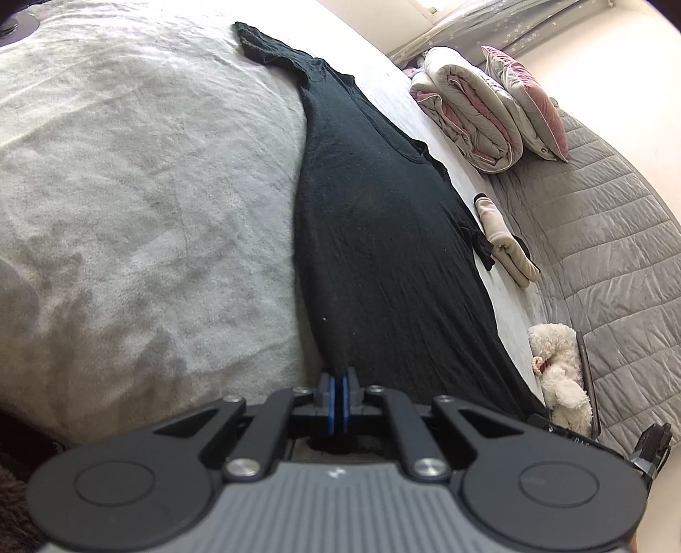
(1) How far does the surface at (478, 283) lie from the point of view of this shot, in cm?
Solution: 45.3 cm
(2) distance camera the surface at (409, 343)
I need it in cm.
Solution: 24.9 cm
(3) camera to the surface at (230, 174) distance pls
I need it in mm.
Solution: 191 mm
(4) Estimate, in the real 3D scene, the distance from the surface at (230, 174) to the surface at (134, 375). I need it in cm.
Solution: 14.1 cm
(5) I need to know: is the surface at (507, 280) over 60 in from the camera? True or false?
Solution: false
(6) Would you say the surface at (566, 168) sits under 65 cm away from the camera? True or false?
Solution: false
